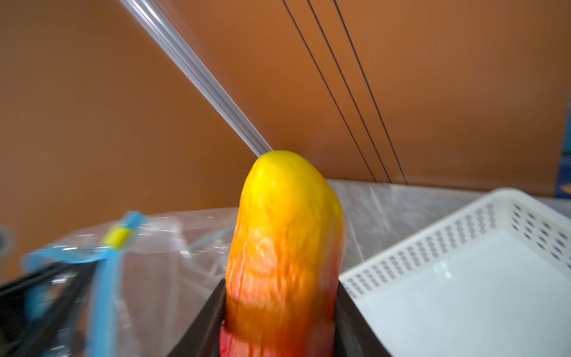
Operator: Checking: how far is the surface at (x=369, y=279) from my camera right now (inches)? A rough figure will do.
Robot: 13 inches
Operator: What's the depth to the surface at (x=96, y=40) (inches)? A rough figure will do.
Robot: 18 inches
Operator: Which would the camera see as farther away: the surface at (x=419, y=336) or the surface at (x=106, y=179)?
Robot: the surface at (x=106, y=179)
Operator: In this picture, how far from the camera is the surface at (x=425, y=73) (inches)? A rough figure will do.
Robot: 11 inches
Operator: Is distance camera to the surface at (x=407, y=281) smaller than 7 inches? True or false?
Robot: false
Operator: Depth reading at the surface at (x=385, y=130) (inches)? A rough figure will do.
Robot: 16 inches
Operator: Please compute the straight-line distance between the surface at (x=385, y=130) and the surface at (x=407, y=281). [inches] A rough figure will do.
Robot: 10 inches
